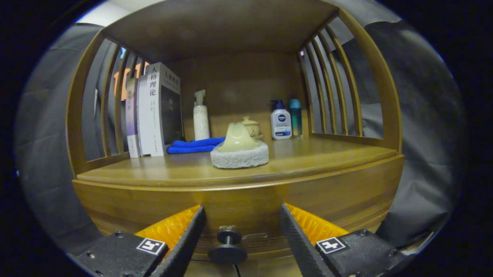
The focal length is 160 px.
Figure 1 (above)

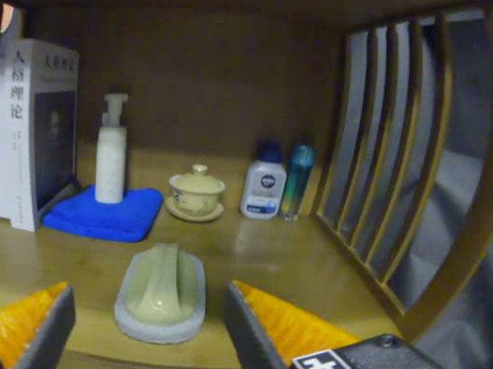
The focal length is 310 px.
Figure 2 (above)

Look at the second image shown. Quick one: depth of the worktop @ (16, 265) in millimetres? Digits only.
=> 243
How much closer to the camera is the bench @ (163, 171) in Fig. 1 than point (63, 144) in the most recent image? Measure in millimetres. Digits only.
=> 207
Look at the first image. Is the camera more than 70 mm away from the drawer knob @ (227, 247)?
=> Yes.
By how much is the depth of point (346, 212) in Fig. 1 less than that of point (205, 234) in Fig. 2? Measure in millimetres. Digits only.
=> 271
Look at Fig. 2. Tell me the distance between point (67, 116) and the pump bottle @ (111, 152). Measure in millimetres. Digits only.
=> 92
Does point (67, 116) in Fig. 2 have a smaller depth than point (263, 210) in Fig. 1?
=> No.
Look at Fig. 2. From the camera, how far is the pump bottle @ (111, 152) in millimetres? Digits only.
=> 411
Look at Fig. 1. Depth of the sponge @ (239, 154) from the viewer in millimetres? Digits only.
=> 171
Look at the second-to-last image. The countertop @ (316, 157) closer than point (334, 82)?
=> Yes.
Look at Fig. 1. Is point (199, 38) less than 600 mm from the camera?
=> Yes.
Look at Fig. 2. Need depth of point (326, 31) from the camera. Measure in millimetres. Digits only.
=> 436
